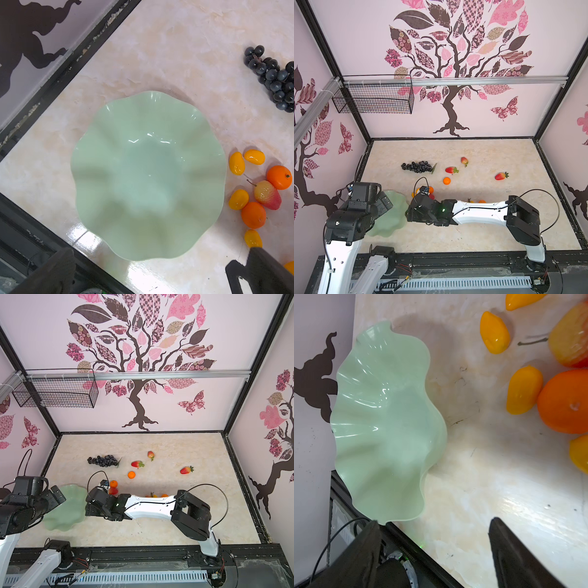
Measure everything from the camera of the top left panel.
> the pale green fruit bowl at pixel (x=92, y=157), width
23.2 cm
